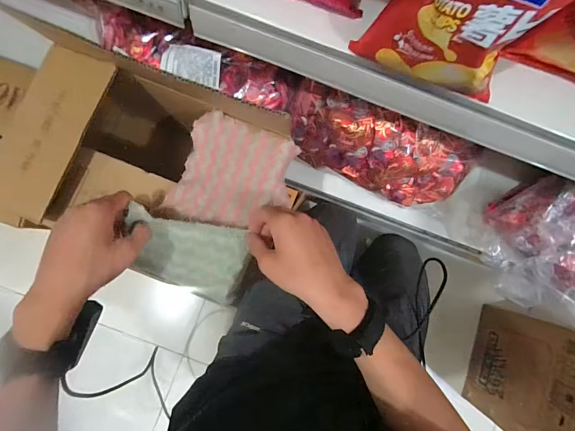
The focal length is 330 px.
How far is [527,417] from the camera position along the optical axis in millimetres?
668

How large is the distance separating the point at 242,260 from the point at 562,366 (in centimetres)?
64.7

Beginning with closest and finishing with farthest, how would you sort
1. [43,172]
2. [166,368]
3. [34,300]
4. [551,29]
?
1. [34,300]
2. [551,29]
3. [43,172]
4. [166,368]

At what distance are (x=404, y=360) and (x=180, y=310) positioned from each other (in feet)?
2.40

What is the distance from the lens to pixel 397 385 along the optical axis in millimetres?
326

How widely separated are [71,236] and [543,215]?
763 millimetres

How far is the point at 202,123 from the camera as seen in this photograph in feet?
1.47

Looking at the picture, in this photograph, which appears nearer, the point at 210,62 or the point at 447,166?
the point at 210,62

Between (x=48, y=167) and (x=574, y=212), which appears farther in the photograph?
(x=574, y=212)

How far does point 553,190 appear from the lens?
0.61 meters

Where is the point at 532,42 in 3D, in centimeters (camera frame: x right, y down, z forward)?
(27.0, -19.1, 36.4)

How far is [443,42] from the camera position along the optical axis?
0.29 metres

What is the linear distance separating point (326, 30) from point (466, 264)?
797 millimetres

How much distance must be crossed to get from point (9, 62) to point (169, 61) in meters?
0.42

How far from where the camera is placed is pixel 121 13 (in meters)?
0.54

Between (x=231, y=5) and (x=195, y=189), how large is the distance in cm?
23.0

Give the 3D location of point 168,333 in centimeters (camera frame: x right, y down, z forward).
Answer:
(-32.5, 32.2, 90.3)

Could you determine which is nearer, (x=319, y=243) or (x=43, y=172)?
(x=319, y=243)

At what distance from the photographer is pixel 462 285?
0.95 metres

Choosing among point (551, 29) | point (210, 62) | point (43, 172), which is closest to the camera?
point (551, 29)

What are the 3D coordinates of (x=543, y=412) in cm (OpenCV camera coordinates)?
(49.5, 38.1, 63.8)

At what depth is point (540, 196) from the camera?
24.82 inches

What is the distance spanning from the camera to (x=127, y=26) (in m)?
0.55
